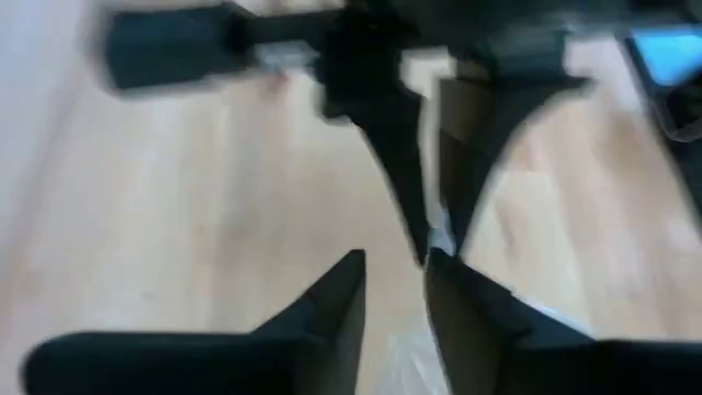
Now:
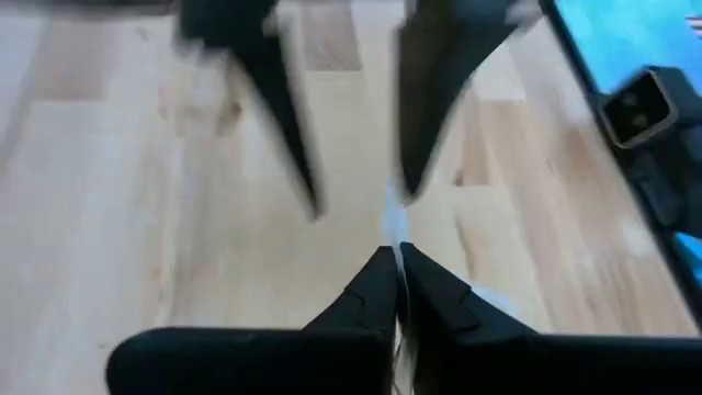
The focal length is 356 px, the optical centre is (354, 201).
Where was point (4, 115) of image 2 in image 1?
[66, 70]
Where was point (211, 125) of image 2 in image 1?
[258, 92]
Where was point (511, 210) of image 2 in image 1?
[556, 200]
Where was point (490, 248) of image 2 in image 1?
[532, 236]
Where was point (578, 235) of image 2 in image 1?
[624, 231]
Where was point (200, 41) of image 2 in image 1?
moved
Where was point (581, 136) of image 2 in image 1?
[635, 130]
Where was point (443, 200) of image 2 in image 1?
hidden
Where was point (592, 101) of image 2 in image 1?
[650, 95]
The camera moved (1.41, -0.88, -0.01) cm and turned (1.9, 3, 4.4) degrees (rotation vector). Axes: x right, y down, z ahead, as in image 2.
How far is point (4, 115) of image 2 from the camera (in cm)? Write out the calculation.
Same point in image 1: (66, 70)
Lens distortion: small
Corrected for the turn = (66, 70) rotated by (-1.9, -3, -4.4) degrees = (28, 101)
Disparity in x = 28 - 4 = 24 px
Pixels from centre = 28 - 354 = -326 px
Depth = (focal length * move right - pixels from centre * move ahead) / disparity = (356 * 1.41 - (-326) * (-0.01)) / 24 = (501.96 - 3.26) / 24 = 498.7 / 24 = 20.8 cm
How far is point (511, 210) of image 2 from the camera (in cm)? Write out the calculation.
Same point in image 1: (556, 200)
Lens distortion: small
Corrected for the turn = (556, 200) rotated by (-1.9, -3, -4.4) degrees = (532, 197)
Disparity in x = 532 - 511 = 21 px
Pixels from centre = 532 - 354 = 178 px
Depth = (focal length * move right - pixels from centre * move ahead) / disparity = (356 * 1.41 - 178 * (-0.01)) / 21 = (501.96 - (-1.78)) / 21 = 503.74 / 21 = 24.0 cm
